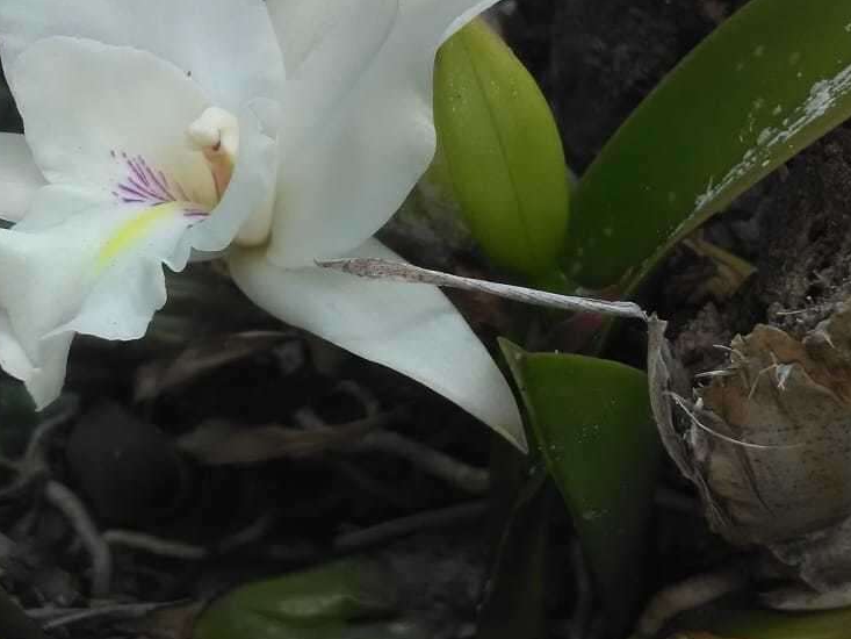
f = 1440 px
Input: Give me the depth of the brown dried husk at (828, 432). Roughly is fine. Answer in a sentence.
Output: Its depth is about 21 cm.
